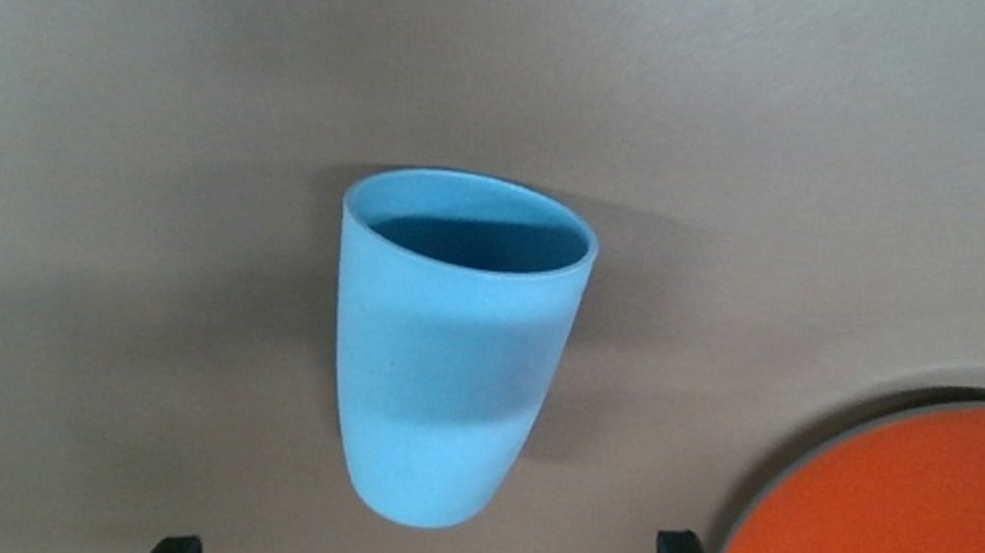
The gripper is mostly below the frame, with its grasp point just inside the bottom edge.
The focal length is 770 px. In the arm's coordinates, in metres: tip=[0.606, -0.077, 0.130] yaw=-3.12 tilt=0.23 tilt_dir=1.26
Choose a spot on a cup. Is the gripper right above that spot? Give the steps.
Cup: pixel (470, 312)
Spot straight below the gripper: (460, 396)
Error right in the image ≈ 0.004 m
Error up in the image ≈ 0.029 m
Image right, in the arm's axes = (cos(yaw), sin(yaw)) = (cos(-3.12), sin(-3.12)) = (-1.000, -0.022)
Image up, in the arm's axes = (-sin(yaw), cos(yaw)) = (0.022, -1.000)
Move = error right × image right + error up × image up = 0.004 × (-1.000, -0.022) + 0.029 × (0.022, -1.000) = (-0.003, -0.029) m
Goal = tip + move = (0.606, -0.077) + (-0.003, -0.029) = (0.603, -0.106) m
Distance to move = √((-0.003)² + (-0.029)²) = 0.029 m
Lined up (within 0.02 m)? 0.029 ≥ 0.02, so no
